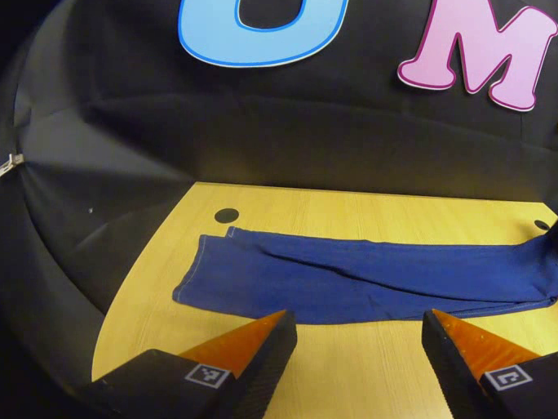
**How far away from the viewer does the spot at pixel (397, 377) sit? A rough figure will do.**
~10 in.

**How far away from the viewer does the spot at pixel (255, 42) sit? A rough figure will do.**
~13 in.

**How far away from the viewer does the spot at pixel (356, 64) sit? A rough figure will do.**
~14 in.

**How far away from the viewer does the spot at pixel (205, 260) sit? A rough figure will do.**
~18 in.

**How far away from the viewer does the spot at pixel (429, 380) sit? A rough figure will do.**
~9 in.

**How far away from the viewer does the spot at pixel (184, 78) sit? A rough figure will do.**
~16 in.

